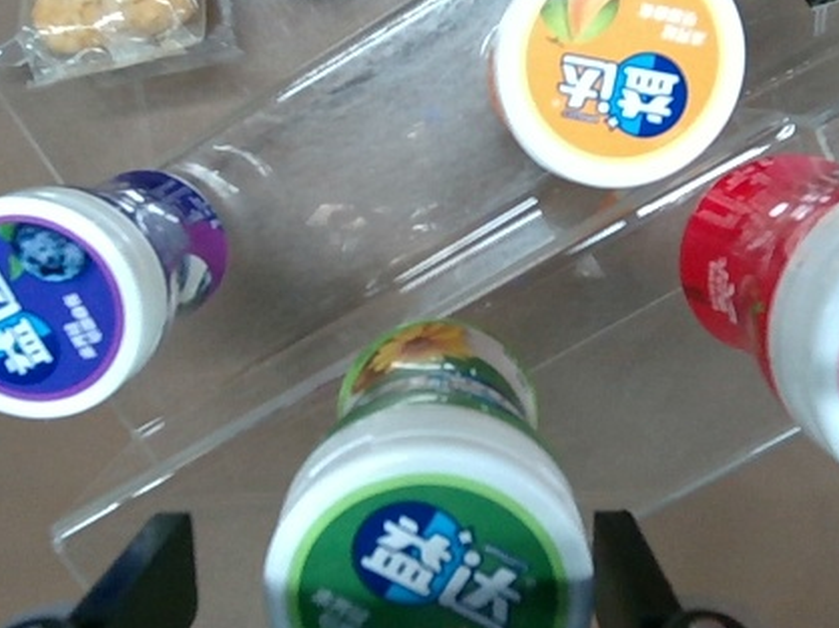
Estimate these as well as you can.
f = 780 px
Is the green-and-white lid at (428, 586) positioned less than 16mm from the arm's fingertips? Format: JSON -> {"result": false}
